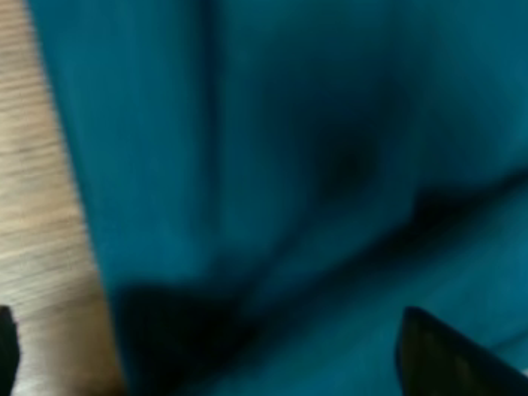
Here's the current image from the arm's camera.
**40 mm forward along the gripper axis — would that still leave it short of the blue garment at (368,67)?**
yes

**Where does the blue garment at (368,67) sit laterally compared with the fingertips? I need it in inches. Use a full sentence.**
The side offset from the fingertips to the blue garment at (368,67) works out to 2.0 in to the right.

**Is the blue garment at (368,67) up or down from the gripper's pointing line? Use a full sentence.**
In the gripper's frame, the vertical direction toward the blue garment at (368,67) is up.

